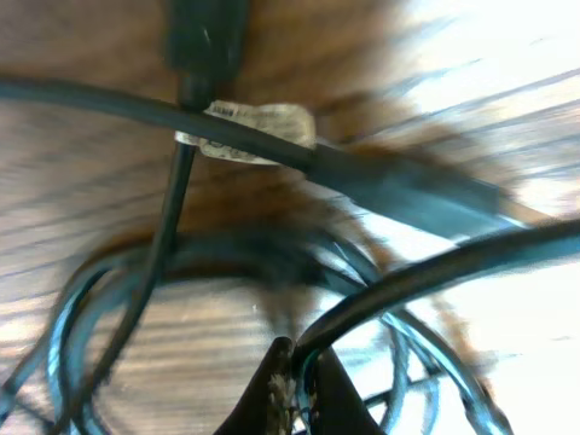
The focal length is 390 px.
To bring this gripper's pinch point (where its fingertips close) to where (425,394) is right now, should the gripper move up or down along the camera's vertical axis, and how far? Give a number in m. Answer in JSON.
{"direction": "down", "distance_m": 0.020}

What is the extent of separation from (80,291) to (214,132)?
57 mm

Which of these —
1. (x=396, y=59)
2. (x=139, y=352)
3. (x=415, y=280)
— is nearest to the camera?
(x=396, y=59)

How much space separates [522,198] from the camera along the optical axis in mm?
82

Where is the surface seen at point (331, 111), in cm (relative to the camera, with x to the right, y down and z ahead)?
(0.8, -2.0, 7.3)

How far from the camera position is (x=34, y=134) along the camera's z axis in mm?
78

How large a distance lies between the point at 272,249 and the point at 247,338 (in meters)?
0.032

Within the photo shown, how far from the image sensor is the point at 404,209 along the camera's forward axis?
83 millimetres

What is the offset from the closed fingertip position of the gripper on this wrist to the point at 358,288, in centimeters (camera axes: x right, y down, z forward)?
(1.4, -1.7, 0.1)

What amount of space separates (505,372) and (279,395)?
83 millimetres

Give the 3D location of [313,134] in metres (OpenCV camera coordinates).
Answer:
(0.005, -0.016, 0.076)

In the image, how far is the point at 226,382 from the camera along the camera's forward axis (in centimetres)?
11.9

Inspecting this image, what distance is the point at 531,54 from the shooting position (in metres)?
0.066

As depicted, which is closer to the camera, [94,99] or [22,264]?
[94,99]

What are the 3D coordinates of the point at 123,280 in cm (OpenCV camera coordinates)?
(-4.0, 1.5, 9.6)

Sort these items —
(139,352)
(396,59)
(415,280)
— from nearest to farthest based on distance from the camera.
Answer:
(396,59), (415,280), (139,352)

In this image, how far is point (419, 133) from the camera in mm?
75

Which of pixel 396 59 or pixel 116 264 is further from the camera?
pixel 116 264

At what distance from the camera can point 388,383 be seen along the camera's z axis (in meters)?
0.116

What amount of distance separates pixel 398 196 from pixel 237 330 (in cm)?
5.6

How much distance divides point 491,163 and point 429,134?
0.59 inches

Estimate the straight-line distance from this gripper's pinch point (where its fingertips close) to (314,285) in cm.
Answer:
1.7

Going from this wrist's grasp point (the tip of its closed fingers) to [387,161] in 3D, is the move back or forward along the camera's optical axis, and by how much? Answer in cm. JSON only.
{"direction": "back", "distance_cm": 1.7}

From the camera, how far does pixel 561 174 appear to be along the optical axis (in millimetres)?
78

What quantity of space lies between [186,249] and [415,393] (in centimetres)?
8.1

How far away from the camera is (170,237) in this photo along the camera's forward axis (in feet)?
0.289
